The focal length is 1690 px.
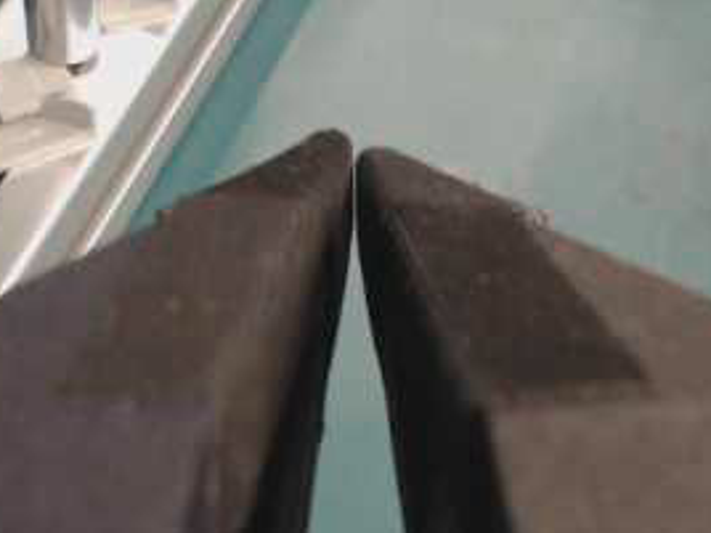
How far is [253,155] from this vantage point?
0.30 metres

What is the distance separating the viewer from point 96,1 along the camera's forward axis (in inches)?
10.43

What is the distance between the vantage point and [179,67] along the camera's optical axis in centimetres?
29.2

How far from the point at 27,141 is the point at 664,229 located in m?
0.11

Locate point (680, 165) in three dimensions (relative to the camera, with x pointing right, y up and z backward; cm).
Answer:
(5.9, 1.8, -30.5)

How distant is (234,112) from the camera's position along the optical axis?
304mm

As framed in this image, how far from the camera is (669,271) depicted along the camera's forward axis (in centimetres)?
29.0

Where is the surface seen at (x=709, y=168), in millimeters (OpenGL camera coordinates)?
(64, 18, -305)

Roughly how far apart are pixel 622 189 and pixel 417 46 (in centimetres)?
4.9

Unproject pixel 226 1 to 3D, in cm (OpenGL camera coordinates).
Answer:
(-2.4, 4.9, -30.7)

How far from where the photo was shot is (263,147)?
299mm

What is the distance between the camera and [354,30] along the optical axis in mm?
320

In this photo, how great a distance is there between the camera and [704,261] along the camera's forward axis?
0.959 feet

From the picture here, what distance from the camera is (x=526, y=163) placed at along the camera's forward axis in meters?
0.30
